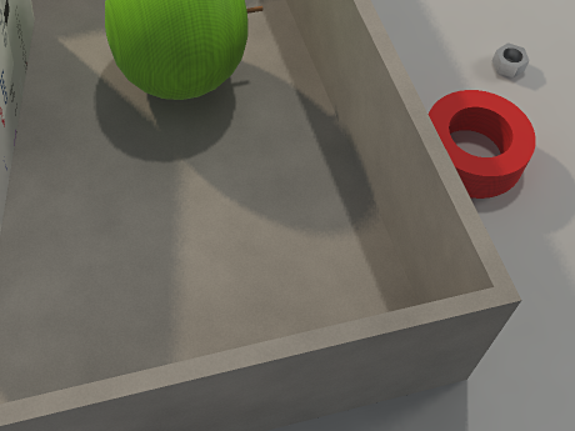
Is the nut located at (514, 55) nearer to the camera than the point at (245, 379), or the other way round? The point at (245, 379).
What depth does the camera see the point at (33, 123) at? 463 mm.
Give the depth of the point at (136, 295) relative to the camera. 416 mm.
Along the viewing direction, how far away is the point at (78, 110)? 471 mm.
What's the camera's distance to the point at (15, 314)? 404 mm.
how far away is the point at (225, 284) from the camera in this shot 424 mm.
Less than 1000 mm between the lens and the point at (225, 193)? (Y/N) Y.
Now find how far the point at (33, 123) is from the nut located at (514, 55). 264 mm.
